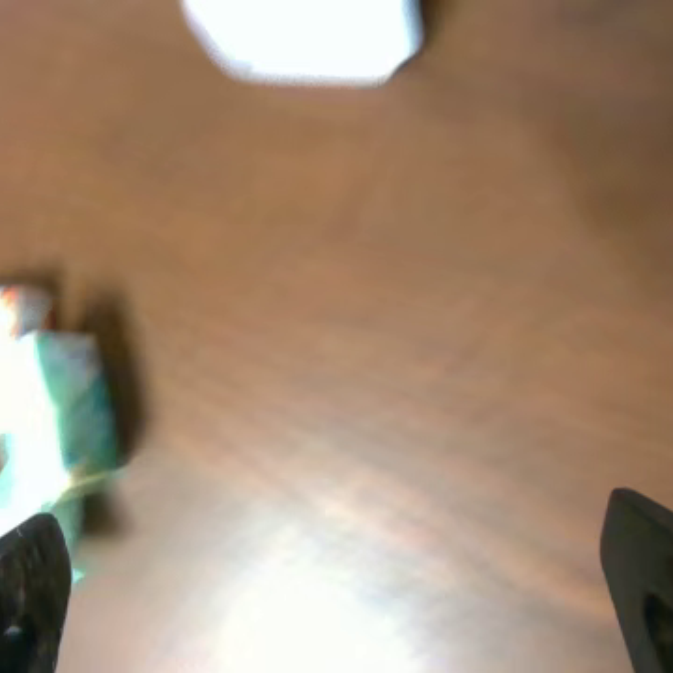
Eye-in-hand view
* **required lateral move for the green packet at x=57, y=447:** left
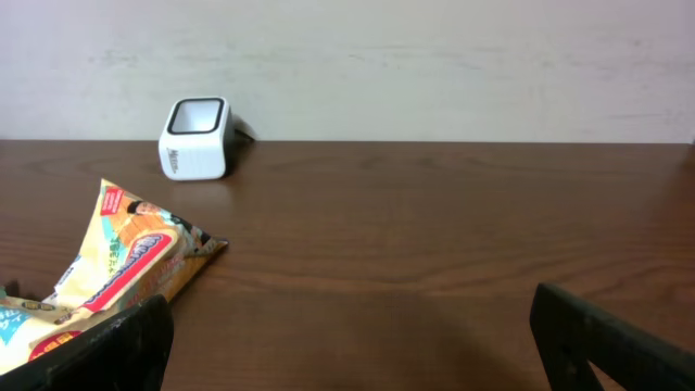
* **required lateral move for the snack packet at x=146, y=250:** left
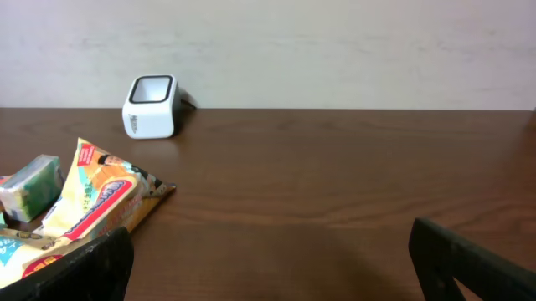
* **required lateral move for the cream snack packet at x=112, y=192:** left
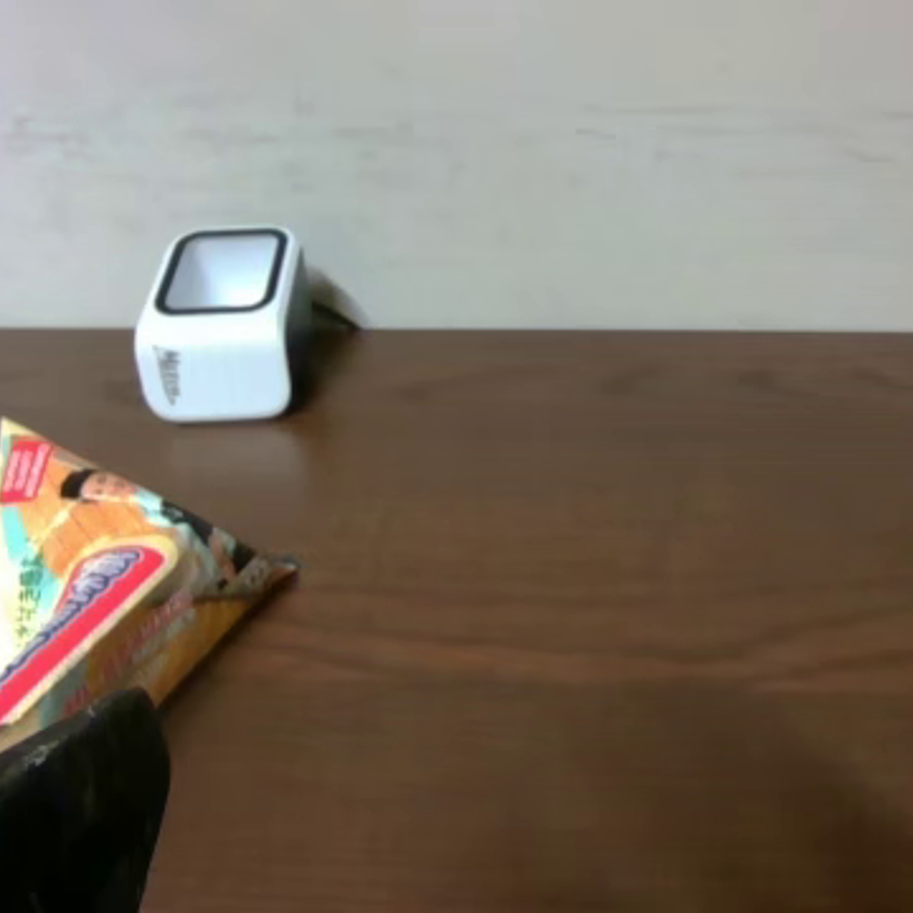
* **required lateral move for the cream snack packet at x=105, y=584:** left
